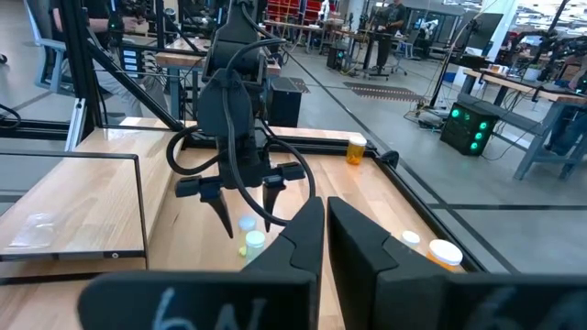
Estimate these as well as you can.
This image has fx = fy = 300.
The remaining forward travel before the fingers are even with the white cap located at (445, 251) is 10 in.
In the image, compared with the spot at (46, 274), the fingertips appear higher.
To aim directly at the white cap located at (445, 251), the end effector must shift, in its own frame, down.
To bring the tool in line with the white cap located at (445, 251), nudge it right.
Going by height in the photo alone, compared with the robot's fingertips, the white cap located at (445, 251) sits lower.
